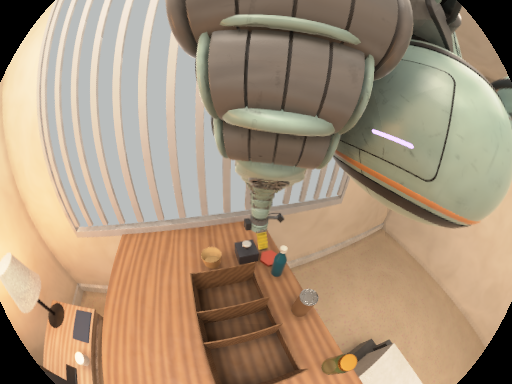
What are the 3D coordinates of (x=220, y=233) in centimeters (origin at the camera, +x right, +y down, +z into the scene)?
(-19.0, 22.2, 86.5)

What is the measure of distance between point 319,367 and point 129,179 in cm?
106.4

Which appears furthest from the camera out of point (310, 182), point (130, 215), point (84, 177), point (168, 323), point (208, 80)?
point (310, 182)

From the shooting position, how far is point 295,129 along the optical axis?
0.262ft

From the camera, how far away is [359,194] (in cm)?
142.0

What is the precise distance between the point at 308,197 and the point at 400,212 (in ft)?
3.21

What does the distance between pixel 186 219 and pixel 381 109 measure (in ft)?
3.10

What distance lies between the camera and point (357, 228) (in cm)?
178.8

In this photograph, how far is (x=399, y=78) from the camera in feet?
0.22

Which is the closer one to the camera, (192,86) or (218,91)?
(218,91)

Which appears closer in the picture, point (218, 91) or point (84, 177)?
point (218, 91)

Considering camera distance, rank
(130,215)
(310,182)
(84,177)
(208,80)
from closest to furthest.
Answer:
(208,80), (84,177), (130,215), (310,182)

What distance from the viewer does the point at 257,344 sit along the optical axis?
0.39 metres

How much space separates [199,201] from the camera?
0.83 metres

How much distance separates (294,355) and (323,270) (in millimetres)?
1344

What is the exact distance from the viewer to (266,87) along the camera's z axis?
2.63 inches

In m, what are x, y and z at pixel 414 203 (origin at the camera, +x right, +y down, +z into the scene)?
(0.142, 0.010, 0.102)

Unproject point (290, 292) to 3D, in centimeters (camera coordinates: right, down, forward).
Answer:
(14.1, 41.0, 59.0)

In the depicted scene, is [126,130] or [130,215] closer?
[126,130]

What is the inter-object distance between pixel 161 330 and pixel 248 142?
2.200 ft

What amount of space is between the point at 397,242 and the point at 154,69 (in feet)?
10.53

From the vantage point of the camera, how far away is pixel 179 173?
2.373ft

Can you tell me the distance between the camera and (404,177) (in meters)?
0.10
